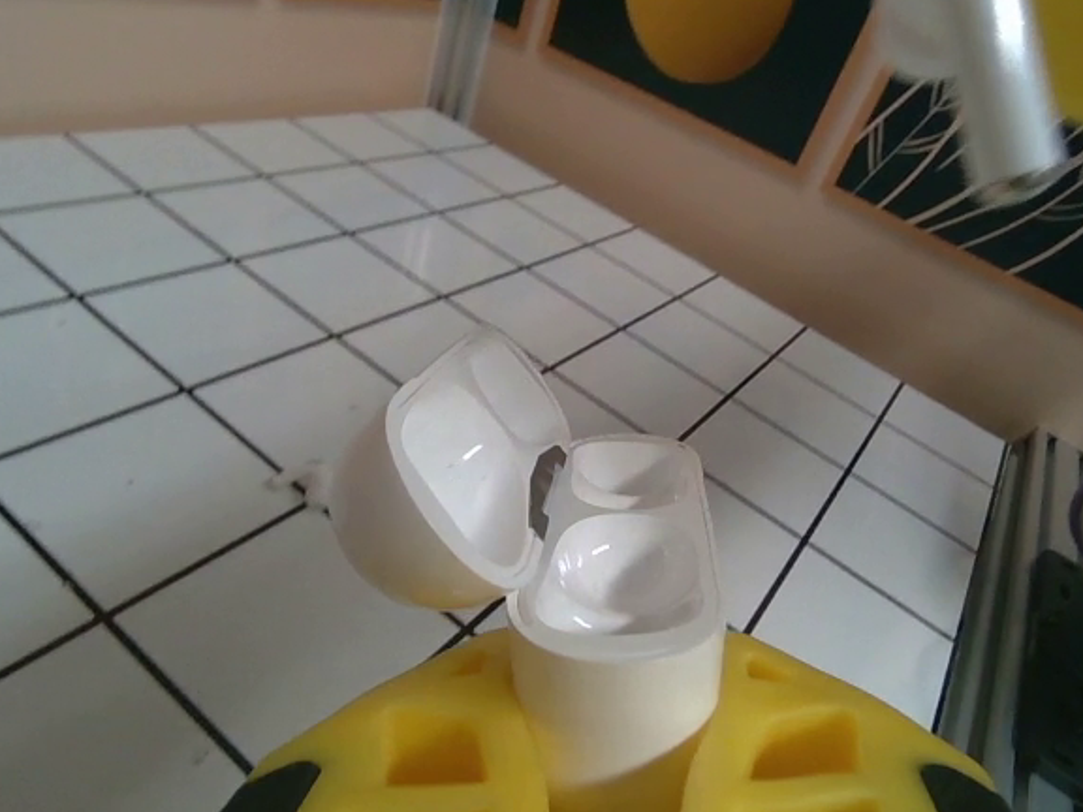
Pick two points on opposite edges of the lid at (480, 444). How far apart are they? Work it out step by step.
Real span ~ 2.1 cm
Edges: (426, 371), (544, 529)
Apparent span = sqrt((544 - 426)**2 + (529 - 371)**2) = 197 px
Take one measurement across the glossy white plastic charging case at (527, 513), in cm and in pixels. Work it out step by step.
Real span ~ 4.5 cm
Edges: (421, 376), (698, 732)
Apparent span = sqrt((698 - 421)**2 + (732 - 376)**2) = 451 px
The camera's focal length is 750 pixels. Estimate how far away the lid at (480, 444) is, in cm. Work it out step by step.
Depth = focal length * real span / apparent span = 750 * 2.1 / 197 = 8.0 cm
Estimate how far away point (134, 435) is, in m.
0.35
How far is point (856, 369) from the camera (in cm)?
66.3
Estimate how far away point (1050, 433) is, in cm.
68.7
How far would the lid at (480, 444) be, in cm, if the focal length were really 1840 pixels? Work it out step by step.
Depth = focal length * real span / apparent span = 1840 * 2.1 / 197 = 19.6 cm
